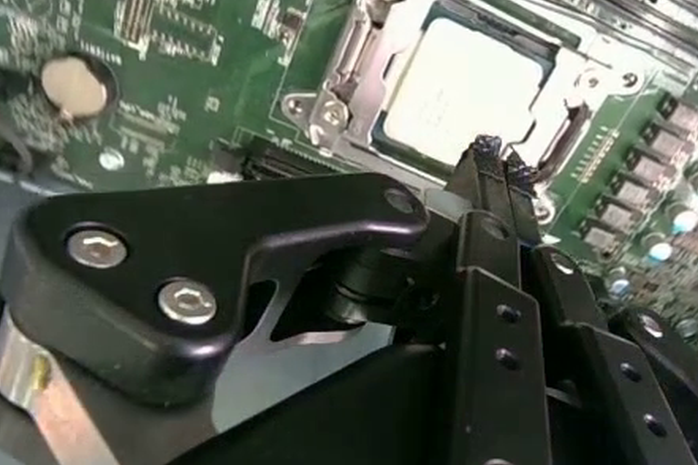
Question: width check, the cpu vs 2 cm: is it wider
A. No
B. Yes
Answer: B

